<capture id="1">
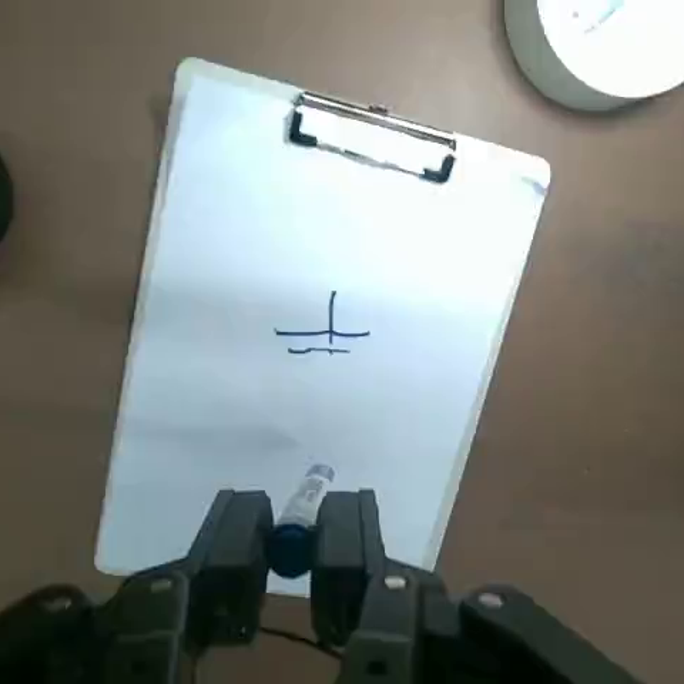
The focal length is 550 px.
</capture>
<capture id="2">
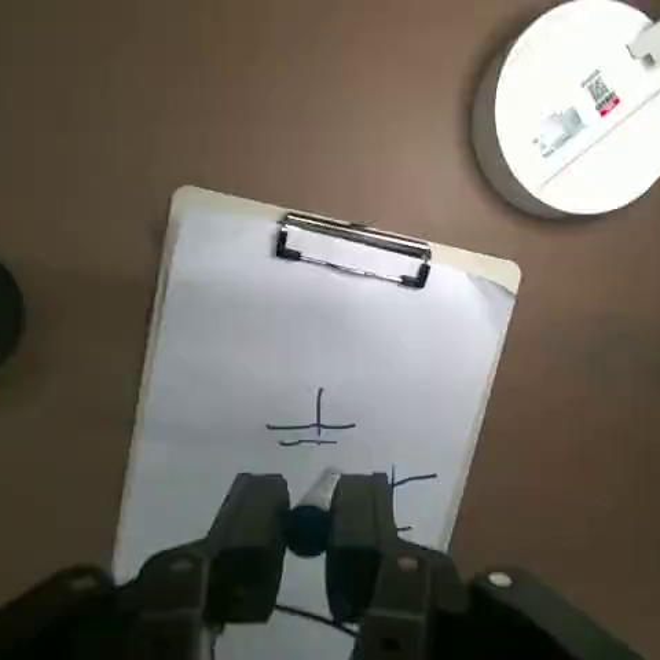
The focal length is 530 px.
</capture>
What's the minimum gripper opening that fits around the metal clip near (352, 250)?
1.2 inches
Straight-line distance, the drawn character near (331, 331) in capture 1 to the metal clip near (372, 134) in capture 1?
4.5 inches
